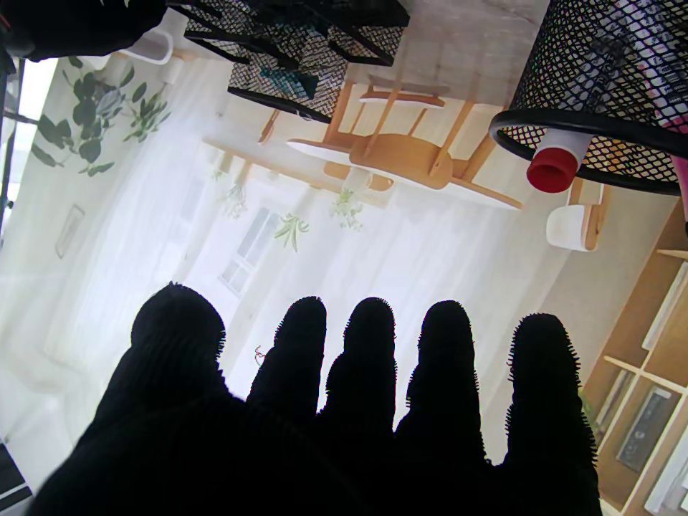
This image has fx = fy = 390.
How wide does the hand have to open to take the red cap @ column 552, row 167 in inches? 0.6
